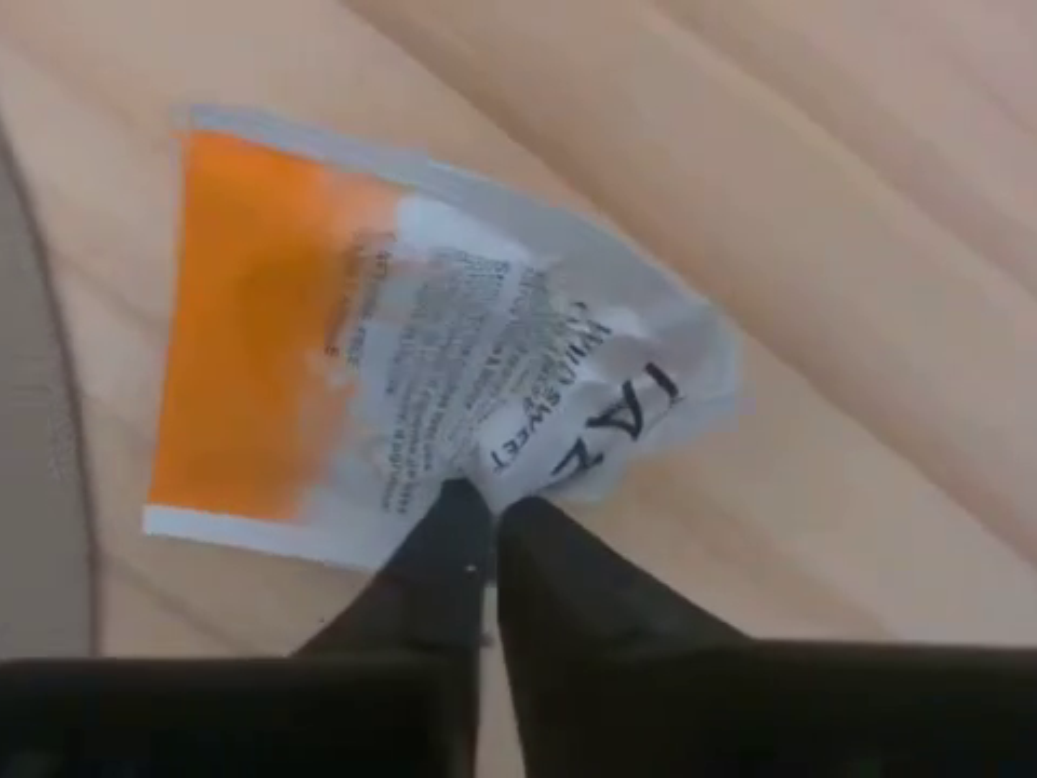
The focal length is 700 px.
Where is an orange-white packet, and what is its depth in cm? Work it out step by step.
Pixel: (431, 336)
Edge pixels: (175, 317), (727, 410)
Size in pixels = √((727 − 175)² + (410 − 317)²) = 560 px
Actual size ≈ 8.1 cm
Distance = focal length × actual size / size in pixels = 700 × 8.1 / 560 = 10.1 cm
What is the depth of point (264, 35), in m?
0.10
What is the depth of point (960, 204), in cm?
9.9
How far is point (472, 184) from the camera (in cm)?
9.2
